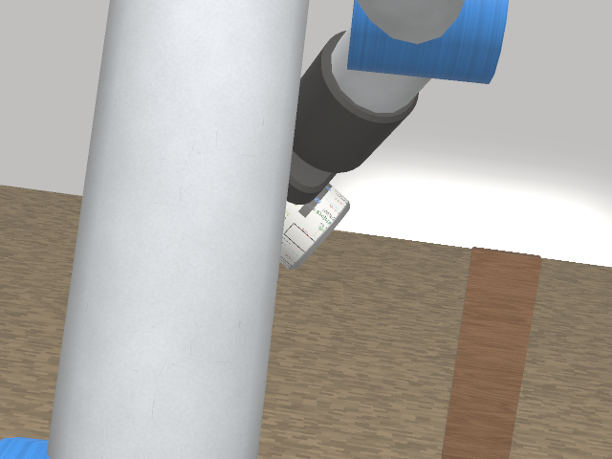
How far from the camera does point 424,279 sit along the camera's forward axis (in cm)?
417.0

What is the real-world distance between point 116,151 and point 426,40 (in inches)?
12.71

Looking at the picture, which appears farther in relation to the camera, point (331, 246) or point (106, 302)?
point (331, 246)

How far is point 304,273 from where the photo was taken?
13.432 feet

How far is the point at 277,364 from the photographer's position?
10.285ft

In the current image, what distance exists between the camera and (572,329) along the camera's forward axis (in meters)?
3.74

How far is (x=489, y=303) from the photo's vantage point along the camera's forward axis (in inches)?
97.96

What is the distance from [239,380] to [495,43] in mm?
347

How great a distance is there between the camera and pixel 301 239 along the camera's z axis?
0.77 meters

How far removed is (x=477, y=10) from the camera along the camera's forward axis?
22.01 inches

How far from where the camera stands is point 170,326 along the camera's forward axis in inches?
10.54

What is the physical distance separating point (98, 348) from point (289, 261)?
51.7 cm

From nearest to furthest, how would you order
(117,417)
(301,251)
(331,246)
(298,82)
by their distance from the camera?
(117,417), (298,82), (301,251), (331,246)

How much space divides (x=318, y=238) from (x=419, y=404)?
7.437ft

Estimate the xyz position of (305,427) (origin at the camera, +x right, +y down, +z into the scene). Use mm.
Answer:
(-1, 544, 2727)

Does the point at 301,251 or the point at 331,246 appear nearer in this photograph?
the point at 301,251

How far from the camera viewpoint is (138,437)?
0.26 meters

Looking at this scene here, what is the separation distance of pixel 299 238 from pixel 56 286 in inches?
118.55

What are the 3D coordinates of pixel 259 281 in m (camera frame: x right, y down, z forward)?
(-0.013, 0.015, 0.284)

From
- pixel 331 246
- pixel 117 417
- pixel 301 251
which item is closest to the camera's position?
pixel 117 417

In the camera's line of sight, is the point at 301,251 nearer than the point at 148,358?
No

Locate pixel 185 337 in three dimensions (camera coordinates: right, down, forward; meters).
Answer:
(-0.033, 0.029, 0.269)

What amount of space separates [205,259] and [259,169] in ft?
0.10
